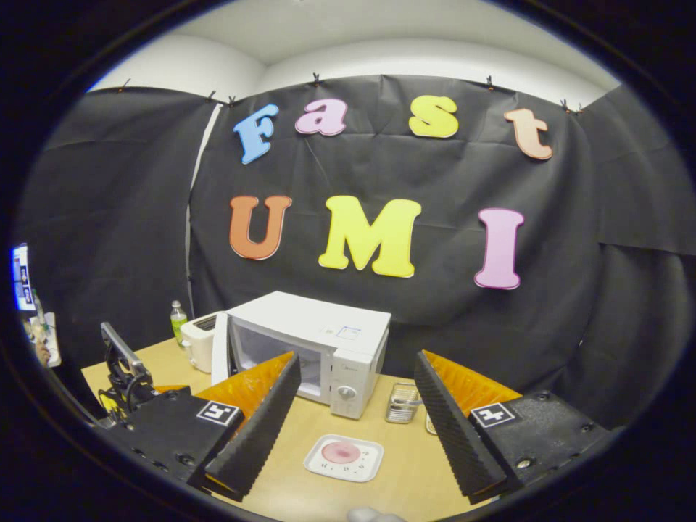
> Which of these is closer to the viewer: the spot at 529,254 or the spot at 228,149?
The spot at 529,254 is closer to the camera.
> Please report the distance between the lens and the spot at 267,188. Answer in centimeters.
Approximately 90.2 cm.
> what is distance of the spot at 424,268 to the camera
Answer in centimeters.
75.5 cm from the camera.
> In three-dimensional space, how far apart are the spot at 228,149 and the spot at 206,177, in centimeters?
21.1 cm or so.
